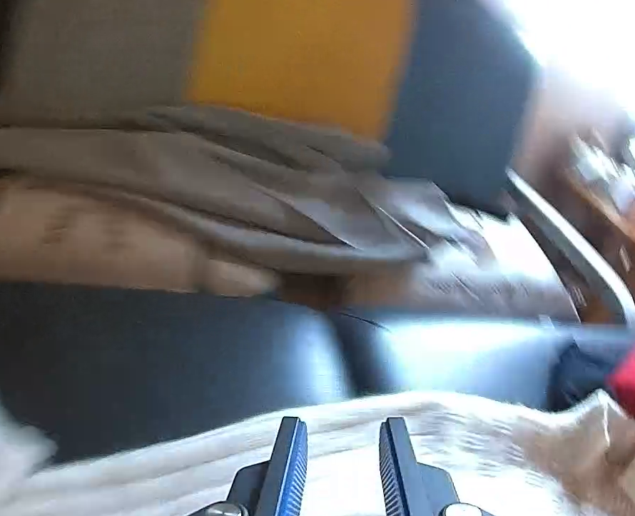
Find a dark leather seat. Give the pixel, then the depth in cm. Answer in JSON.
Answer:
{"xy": [67, 342], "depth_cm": 28.9}

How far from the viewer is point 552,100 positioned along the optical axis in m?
1.192

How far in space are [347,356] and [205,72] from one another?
2.029 feet

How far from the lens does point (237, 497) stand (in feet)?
0.264

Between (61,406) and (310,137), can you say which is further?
(310,137)

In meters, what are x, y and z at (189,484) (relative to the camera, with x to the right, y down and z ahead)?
(-0.072, 0.122, 0.210)

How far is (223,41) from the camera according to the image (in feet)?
2.402

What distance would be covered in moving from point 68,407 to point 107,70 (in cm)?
67.1

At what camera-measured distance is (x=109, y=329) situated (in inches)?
12.28

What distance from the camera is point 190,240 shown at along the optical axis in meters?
0.589

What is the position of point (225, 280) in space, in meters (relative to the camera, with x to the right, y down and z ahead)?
(-0.123, 0.028, 0.575)

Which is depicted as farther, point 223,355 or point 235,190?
point 235,190

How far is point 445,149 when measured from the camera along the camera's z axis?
91.1 cm

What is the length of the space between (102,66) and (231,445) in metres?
0.742

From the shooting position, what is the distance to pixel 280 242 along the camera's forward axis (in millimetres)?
623

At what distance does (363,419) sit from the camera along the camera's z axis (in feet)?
0.894

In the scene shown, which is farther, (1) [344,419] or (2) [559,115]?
(2) [559,115]

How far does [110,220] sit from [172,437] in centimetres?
40.6
